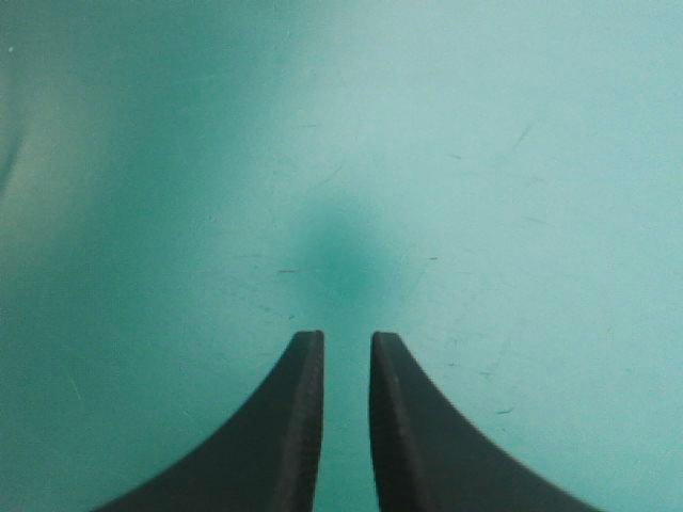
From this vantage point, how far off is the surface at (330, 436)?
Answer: ~11.3 in
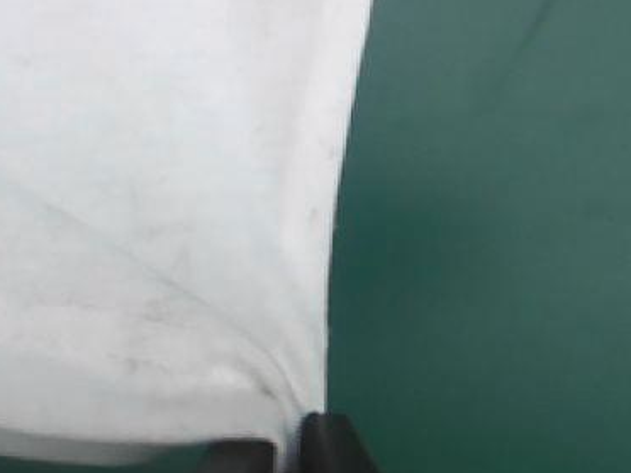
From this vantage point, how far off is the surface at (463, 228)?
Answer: ~7.3 in
